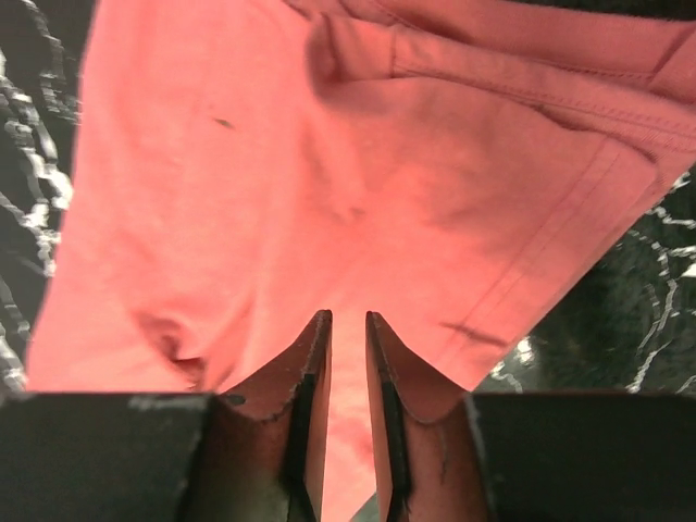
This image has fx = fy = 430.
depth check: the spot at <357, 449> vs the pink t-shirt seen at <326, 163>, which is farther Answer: spot at <357, 449>
